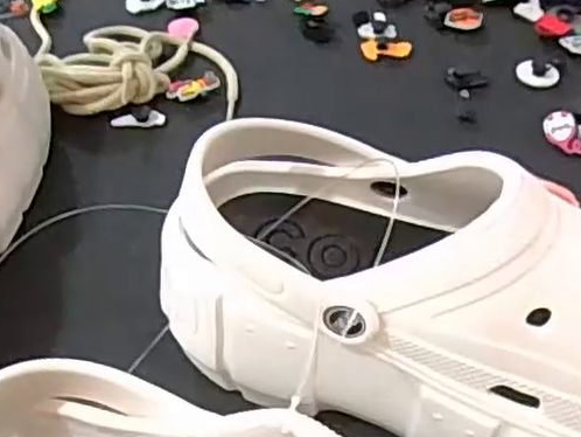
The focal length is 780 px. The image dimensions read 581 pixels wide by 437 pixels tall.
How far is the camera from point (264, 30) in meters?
0.549

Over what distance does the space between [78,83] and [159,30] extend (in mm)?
99

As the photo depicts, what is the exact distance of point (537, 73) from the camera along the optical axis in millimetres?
511

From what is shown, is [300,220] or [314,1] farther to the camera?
[314,1]

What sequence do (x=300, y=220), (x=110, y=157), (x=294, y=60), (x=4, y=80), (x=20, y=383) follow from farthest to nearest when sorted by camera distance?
1. (x=294, y=60)
2. (x=110, y=157)
3. (x=4, y=80)
4. (x=300, y=220)
5. (x=20, y=383)

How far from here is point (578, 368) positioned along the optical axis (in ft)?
0.858

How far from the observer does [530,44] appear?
0.534 metres

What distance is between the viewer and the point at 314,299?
0.919ft

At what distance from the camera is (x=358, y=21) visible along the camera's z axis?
1.820 ft

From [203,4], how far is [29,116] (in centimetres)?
19.3

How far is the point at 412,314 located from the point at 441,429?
0.051 meters

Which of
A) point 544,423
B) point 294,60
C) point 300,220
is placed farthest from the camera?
point 294,60

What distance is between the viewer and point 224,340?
12.34 inches

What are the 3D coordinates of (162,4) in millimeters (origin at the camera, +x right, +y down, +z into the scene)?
(-93, -156, 570)

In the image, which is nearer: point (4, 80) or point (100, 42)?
point (4, 80)

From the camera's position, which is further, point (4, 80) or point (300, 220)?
point (4, 80)

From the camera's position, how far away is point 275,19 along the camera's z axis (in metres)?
0.560

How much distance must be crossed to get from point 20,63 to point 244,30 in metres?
0.175

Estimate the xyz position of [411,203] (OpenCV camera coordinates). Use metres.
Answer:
(0.051, -0.006, 0.335)

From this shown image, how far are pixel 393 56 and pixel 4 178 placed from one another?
0.270 meters

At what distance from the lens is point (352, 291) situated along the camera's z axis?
27.7 centimetres

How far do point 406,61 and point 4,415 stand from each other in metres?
0.368

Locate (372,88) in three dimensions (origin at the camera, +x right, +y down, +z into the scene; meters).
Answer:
(0.052, -0.083, 0.508)
